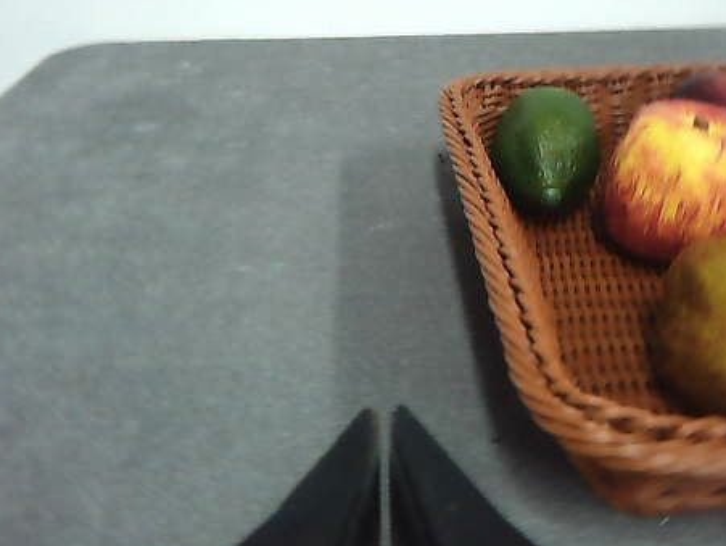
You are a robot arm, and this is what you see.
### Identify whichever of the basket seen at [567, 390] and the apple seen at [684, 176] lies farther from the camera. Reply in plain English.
As for the basket seen at [567, 390] and the apple seen at [684, 176], the farther away is the apple.

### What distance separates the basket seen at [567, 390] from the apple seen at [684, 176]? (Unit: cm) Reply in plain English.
A straight line from the basket seen at [567, 390] to the apple seen at [684, 176] would be 14.9 cm long.

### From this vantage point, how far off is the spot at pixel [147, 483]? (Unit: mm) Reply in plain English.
The distance from the camera to the spot at pixel [147, 483] is 261 mm.

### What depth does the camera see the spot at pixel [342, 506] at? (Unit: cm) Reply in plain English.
Measured from the camera, the spot at pixel [342, 506] is 9.0 cm away.

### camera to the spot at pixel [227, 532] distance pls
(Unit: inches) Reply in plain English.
The camera is separated from the spot at pixel [227, 532] by 9.6 in.

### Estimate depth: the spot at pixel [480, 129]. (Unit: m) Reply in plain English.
The estimated depth of the spot at pixel [480, 129] from the camera is 0.404 m.

